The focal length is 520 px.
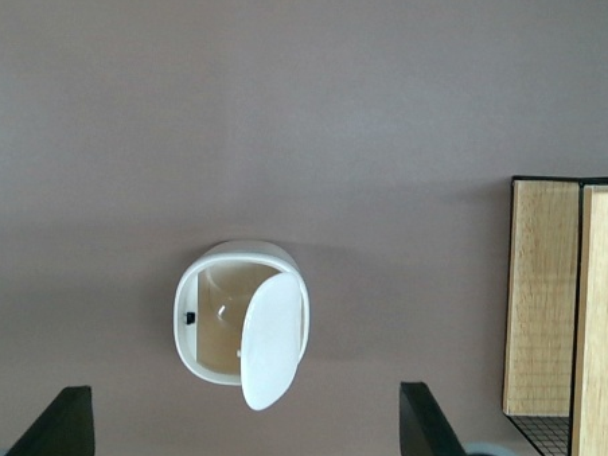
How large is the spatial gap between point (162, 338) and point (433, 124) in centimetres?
42.7

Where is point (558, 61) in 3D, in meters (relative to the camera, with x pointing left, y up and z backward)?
(-0.308, 0.202, -0.625)

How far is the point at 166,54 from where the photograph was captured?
60.8 centimetres

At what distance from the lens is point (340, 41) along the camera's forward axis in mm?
613

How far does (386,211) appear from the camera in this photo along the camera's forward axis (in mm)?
640

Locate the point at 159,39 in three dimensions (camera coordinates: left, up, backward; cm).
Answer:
(17.4, 22.7, -60.6)

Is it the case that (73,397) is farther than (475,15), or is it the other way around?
(475,15)

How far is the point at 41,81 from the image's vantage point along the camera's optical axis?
1.992 ft

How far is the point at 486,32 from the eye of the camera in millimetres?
618

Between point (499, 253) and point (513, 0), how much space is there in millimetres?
306

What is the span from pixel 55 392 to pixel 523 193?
0.629 meters

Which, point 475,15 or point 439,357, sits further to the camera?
point 439,357

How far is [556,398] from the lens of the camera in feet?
2.148

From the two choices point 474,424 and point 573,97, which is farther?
point 474,424

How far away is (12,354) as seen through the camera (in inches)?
25.43

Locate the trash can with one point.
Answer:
[240,323]

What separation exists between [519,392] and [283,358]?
0.329 m

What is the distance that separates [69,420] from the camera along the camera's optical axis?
12.4 centimetres
